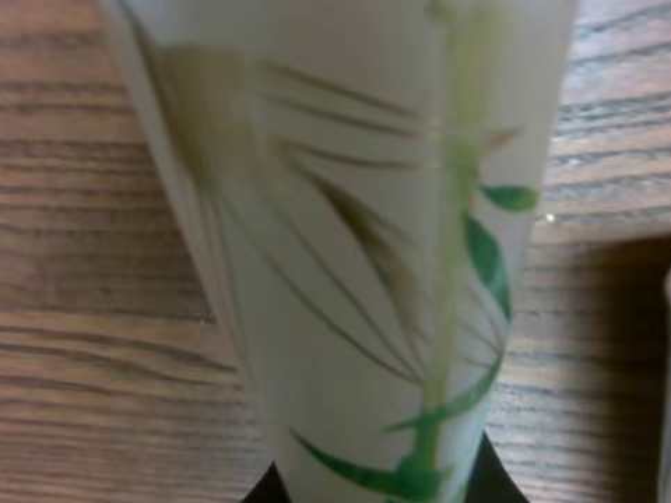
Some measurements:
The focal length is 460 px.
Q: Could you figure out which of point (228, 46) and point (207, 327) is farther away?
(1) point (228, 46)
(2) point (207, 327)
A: (2) point (207, 327)
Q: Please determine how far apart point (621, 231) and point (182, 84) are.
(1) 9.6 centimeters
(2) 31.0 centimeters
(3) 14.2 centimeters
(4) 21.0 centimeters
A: (1) 9.6 centimeters
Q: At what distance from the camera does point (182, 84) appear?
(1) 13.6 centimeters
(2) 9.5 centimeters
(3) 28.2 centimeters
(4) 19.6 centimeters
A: (2) 9.5 centimeters
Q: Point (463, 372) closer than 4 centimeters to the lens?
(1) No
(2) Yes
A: (1) No
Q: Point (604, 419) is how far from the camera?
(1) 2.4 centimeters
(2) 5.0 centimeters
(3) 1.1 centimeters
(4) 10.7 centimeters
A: (4) 10.7 centimeters
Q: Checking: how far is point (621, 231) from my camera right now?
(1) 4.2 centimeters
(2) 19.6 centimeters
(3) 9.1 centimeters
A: (3) 9.1 centimeters
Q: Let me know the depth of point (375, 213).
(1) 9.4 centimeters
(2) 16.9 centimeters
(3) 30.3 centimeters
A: (1) 9.4 centimeters
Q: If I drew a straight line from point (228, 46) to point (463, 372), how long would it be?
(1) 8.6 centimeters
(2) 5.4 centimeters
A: (1) 8.6 centimeters
